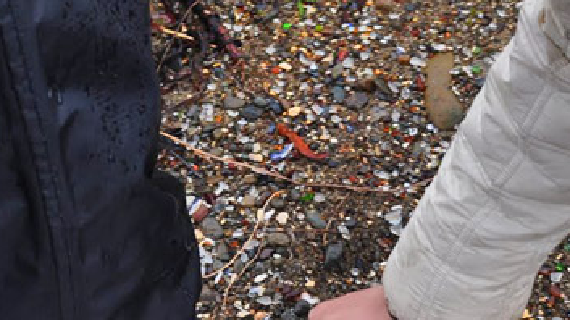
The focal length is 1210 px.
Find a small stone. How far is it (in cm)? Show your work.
Location: (441, 94)
Opposite edges: (436, 54), (446, 130)
Size in the image = sqrt((446 - 436)^2 + (130 - 54)^2) = 77 px
True size ≈ 6.6 cm
Distance = focal length * true size / size in the image = 1210 * 6.6 / 77 = 103.7 cm
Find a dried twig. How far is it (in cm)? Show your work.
Location: (276, 173)
Opposite edges: (163, 138), (425, 183)
Size in the image = sqrt((425 - 163)^2 + (183 - 138)^2) = 266 px
True size ≈ 22.0 cm
Distance = focal length * true size / size in the image = 1210 * 22.0 / 266 = 100.1 cm
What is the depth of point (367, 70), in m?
1.06
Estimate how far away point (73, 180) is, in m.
0.50
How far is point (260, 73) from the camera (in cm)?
106.0
